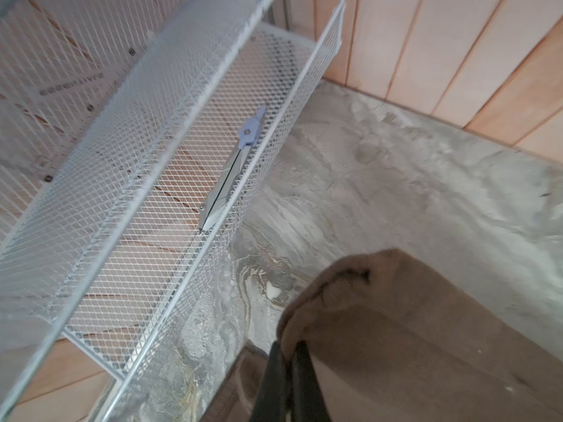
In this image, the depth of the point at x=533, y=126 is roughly 28.8 cm.
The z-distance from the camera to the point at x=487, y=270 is 27.4 cm.
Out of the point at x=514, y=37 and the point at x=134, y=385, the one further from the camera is the point at x=514, y=37.
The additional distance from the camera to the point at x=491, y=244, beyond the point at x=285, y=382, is 20.7 cm.
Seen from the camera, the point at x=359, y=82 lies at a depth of 36.6 cm.
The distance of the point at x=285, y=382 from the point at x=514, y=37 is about 34.8 cm.
